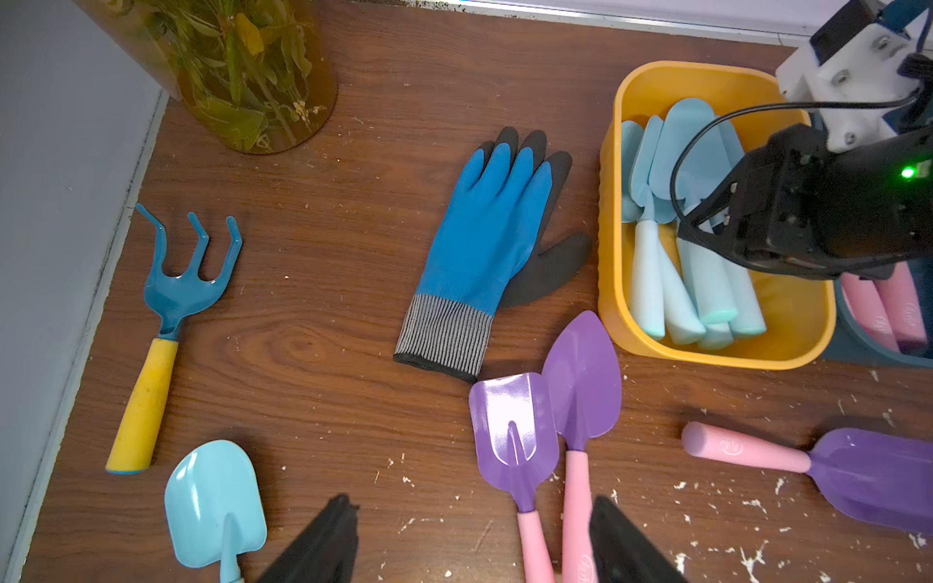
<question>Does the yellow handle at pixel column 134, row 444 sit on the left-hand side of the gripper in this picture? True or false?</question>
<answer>true</answer>
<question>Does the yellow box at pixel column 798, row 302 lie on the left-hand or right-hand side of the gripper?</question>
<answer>The answer is right.</answer>
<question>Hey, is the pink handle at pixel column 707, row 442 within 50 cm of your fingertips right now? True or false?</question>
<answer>true</answer>
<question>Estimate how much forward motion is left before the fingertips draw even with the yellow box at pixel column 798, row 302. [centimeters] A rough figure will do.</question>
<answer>Roughly 18 cm ahead of the tips.</answer>
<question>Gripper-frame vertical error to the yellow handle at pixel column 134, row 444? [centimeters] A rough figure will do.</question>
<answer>Shift 12 cm down.</answer>
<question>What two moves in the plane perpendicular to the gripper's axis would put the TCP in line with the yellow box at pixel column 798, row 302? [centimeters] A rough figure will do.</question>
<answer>It's 27 cm right and 2 cm down.</answer>
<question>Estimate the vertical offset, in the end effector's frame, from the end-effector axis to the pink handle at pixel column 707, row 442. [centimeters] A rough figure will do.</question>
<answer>It's 11 cm down.</answer>
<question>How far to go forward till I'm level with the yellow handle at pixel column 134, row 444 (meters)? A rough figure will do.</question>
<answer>About 0.13 m.</answer>
